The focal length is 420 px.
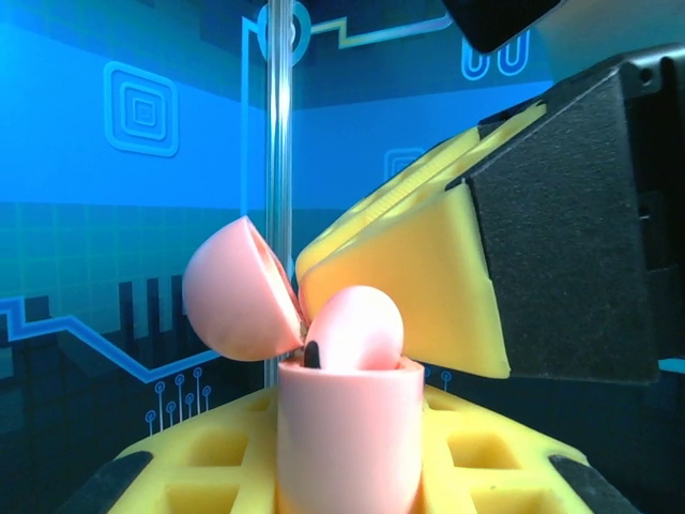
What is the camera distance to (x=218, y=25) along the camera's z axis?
69.6 cm

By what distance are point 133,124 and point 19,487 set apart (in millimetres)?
470

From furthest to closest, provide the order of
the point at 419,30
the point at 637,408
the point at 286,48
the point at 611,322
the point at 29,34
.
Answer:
the point at 286,48
the point at 419,30
the point at 637,408
the point at 29,34
the point at 611,322

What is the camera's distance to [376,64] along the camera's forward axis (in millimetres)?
724

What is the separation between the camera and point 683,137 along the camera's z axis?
0.081m

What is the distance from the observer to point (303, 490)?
5.2cm

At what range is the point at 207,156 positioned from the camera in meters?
0.693

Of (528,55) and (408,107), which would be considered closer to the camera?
(528,55)

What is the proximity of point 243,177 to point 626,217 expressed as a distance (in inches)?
29.31

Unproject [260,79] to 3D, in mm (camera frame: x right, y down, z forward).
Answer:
(-156, -336, 790)

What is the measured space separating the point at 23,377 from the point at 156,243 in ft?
0.767

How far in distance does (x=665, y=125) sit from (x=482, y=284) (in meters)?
0.053

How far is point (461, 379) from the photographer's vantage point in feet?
2.252

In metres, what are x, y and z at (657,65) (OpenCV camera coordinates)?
(0.060, -0.036, 0.079)

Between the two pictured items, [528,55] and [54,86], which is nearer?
[54,86]

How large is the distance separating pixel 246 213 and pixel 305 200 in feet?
0.379

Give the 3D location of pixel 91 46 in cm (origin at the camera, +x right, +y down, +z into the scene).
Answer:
(-31.8, -26.6, 52.3)

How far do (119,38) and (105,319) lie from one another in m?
0.379

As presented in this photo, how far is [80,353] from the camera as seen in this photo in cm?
53.3

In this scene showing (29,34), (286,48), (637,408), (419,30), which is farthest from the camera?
(286,48)

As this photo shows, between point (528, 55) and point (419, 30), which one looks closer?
point (528, 55)

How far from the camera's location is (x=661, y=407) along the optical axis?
21.76 inches

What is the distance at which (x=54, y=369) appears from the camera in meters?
0.505
